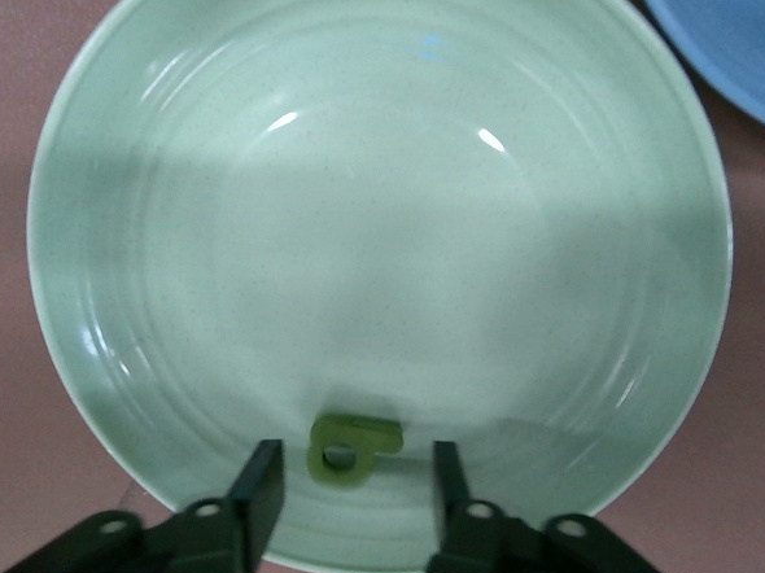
Along the tool's up/down axis, how far is the blue plate seen at column 734, row 27 from the gripper's pointing line? Give it in millimeters. Digits only. Positive means down.
-133
From the tips of the fingers, how far is it to the green plate seen at column 428, row 206? Give it in millimeters. Digits only.
93
Test item: indicate whether the blue plate seen at column 734, row 27 is located left or right of the gripper.
right
